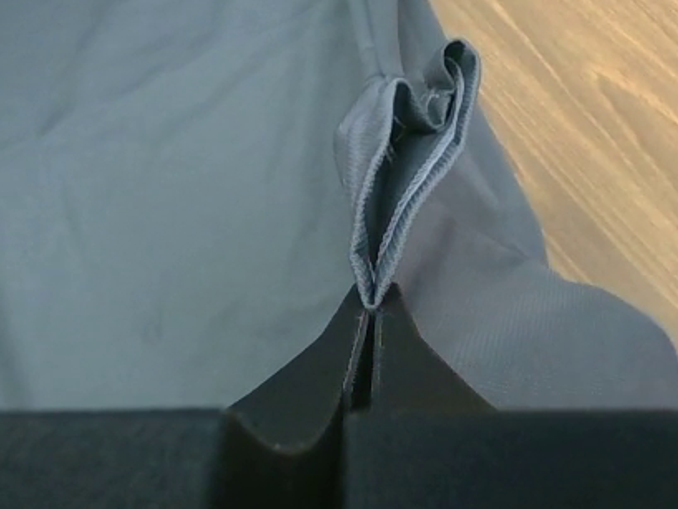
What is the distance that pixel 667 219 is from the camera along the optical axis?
328mm

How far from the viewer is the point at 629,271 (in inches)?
12.81

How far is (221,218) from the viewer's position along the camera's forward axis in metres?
0.359

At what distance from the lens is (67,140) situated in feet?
1.246

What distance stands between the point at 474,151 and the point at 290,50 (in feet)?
0.401

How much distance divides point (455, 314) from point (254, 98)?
166 mm

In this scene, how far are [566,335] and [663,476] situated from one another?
0.289 m

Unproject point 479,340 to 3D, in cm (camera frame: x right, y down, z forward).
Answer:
(6.7, 4.1, 30.6)

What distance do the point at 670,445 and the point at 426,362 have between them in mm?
67

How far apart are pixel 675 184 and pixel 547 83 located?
8.8 centimetres

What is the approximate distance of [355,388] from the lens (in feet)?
0.302

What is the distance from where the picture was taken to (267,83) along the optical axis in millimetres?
370

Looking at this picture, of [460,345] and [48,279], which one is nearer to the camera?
[460,345]

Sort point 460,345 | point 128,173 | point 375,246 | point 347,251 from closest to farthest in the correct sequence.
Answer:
point 375,246, point 460,345, point 347,251, point 128,173

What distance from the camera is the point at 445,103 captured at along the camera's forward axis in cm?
16.3

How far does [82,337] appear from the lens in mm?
356

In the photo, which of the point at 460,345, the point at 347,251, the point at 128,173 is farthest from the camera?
the point at 128,173

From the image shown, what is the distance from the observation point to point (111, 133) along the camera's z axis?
37.7 centimetres

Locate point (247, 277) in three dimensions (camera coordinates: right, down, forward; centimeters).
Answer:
(-4.7, 1.2, 35.1)

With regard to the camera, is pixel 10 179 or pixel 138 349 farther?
pixel 10 179

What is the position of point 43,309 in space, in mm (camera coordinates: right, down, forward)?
(-155, 28, 362)

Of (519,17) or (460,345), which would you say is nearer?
(460,345)

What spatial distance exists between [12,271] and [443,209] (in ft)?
0.769
